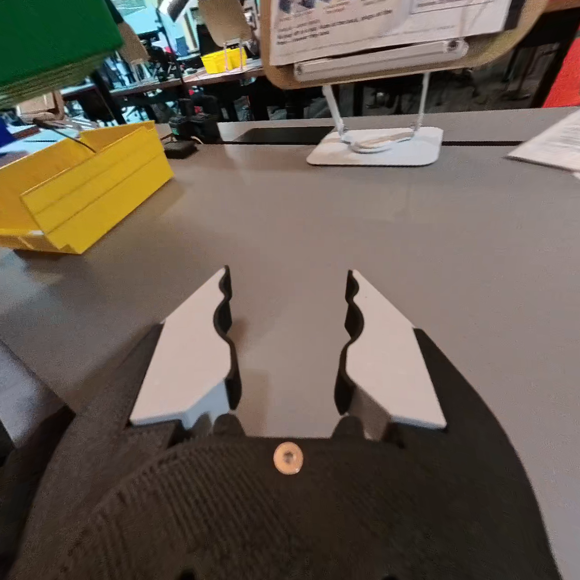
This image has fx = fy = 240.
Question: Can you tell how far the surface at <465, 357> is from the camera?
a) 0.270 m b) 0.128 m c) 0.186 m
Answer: c

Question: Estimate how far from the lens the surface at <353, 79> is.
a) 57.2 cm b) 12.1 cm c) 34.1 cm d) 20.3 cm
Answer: c

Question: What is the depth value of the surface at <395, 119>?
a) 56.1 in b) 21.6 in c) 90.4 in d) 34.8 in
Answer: b

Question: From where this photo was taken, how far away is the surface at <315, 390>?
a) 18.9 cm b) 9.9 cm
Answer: a

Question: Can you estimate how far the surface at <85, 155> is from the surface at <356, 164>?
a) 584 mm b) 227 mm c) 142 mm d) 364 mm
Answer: a

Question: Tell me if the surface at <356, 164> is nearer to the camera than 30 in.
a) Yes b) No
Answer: a

